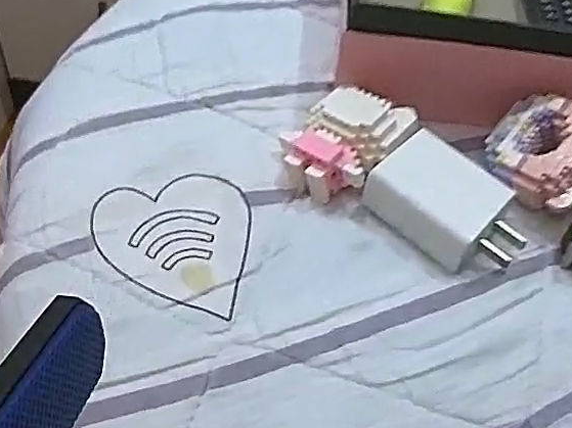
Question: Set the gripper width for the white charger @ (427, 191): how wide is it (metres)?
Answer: 0.042

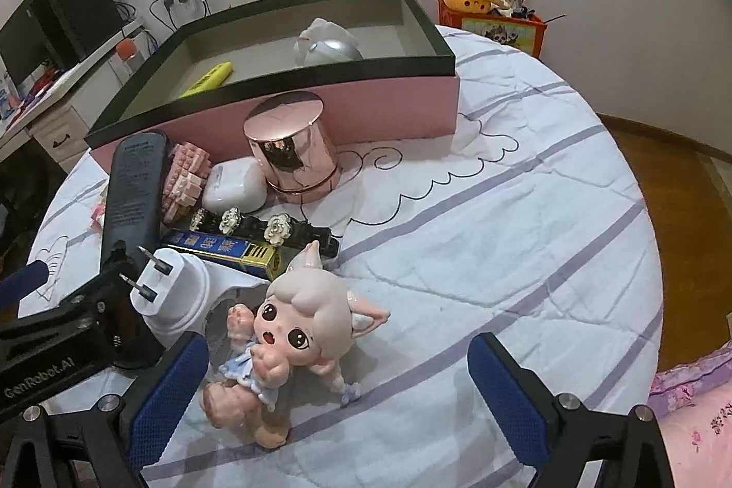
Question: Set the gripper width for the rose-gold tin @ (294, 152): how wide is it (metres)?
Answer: 0.040

